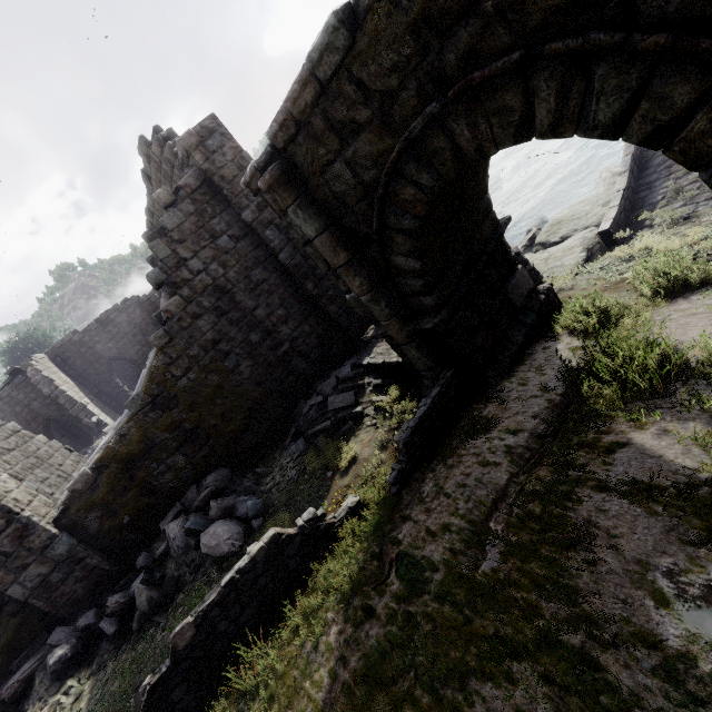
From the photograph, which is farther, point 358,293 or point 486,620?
point 358,293

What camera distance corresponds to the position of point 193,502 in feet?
29.4

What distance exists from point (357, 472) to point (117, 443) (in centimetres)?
608

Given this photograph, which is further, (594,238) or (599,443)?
(594,238)

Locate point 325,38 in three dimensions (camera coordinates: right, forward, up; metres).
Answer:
(-0.32, 3.71, 3.31)

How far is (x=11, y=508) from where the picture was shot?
7461 millimetres

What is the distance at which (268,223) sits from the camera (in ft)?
33.1

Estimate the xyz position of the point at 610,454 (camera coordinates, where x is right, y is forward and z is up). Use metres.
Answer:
(2.97, 4.16, -1.15)

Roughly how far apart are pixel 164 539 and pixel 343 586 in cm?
588

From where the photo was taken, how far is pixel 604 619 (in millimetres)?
2957

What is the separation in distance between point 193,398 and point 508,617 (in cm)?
852

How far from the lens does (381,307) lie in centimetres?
641

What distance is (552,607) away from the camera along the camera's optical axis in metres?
3.23

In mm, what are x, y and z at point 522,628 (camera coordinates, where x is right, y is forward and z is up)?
(1510, 3232, -2470)

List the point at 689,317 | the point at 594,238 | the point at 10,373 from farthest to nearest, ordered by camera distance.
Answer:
the point at 10,373, the point at 594,238, the point at 689,317

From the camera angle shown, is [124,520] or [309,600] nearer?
[309,600]

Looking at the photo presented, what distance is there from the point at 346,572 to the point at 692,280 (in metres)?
7.25

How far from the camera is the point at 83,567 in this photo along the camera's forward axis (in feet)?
26.5

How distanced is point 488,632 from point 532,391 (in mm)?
3624

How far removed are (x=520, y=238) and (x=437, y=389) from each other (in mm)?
11962

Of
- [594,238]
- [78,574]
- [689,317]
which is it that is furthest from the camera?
[594,238]

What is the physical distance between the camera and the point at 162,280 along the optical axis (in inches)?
360

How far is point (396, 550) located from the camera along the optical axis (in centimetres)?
467
